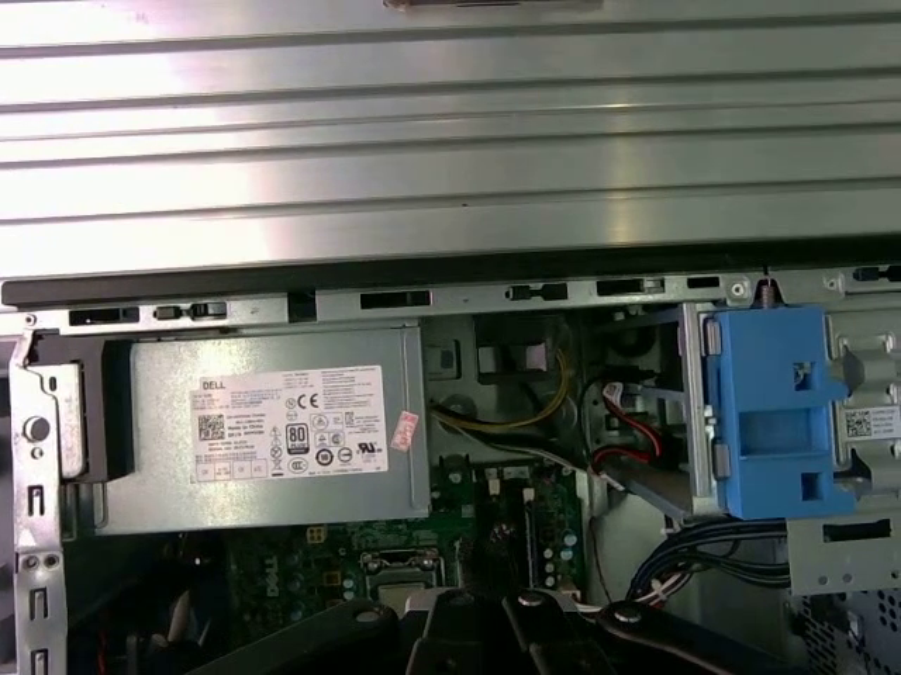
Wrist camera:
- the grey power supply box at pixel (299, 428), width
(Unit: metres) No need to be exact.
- 0.08 metres
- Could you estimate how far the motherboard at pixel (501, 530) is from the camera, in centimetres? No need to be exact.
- 36 centimetres
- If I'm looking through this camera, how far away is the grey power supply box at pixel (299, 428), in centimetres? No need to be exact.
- 22 centimetres
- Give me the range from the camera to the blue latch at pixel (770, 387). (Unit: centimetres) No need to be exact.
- 21 centimetres
